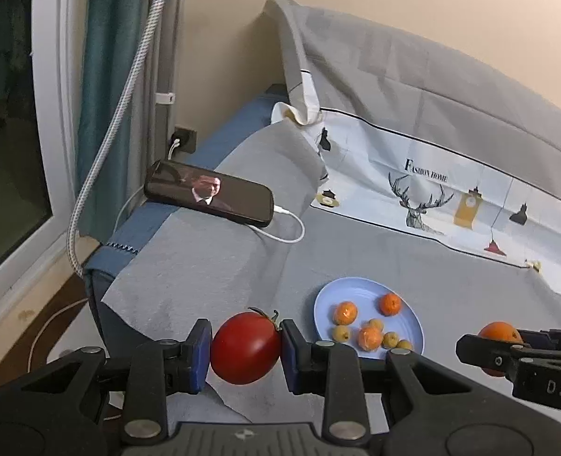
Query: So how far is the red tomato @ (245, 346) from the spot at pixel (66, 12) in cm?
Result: ~103.2 centimeters
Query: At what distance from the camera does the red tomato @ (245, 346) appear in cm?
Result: ~12.6 centimeters
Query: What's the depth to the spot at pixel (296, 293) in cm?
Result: ~55.3 centimeters
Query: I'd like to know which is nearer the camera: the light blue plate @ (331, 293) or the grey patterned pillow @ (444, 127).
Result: the light blue plate
